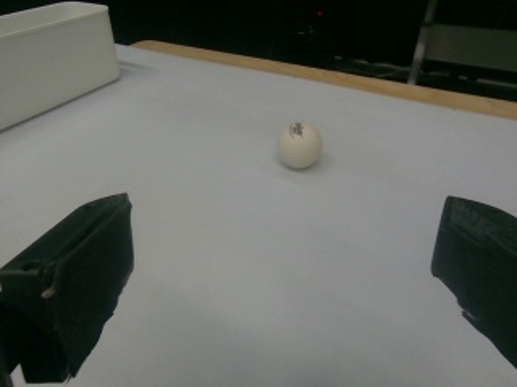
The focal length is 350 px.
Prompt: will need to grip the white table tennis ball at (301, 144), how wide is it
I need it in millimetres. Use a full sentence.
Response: The white table tennis ball at (301, 144) is roughly 37 mm across.

